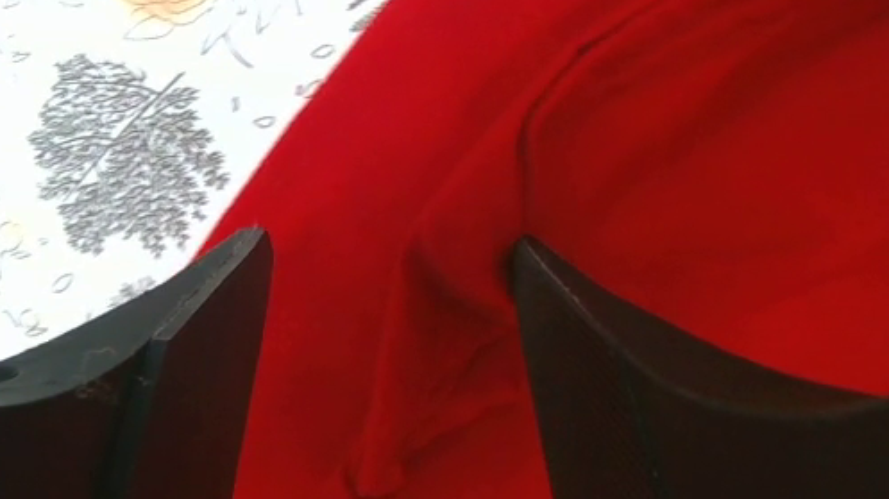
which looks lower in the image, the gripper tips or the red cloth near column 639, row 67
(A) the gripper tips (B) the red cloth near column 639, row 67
(A)
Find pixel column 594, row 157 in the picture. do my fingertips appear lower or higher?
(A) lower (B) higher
(A)
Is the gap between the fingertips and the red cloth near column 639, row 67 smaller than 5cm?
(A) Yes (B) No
(B)
